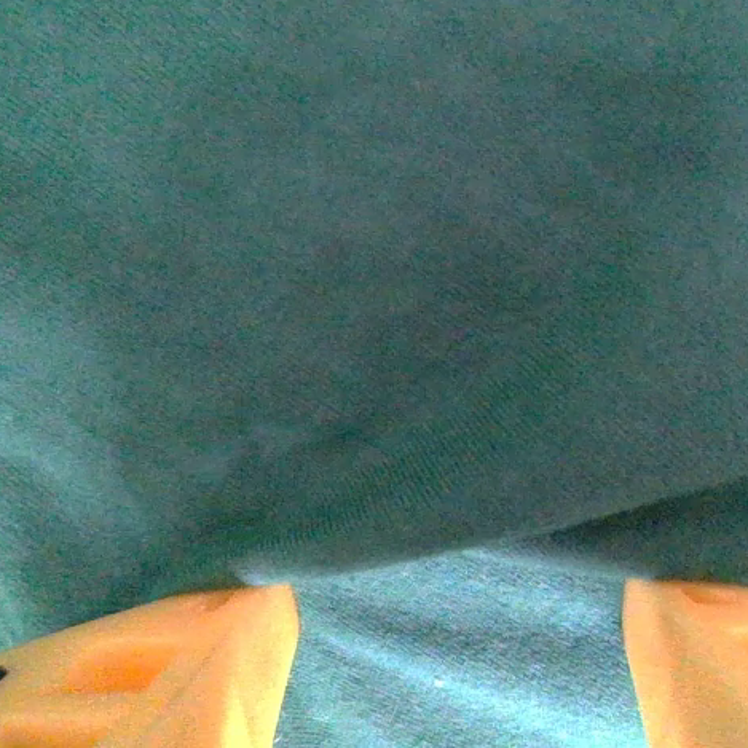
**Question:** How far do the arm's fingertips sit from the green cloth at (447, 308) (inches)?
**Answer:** ~1.7in

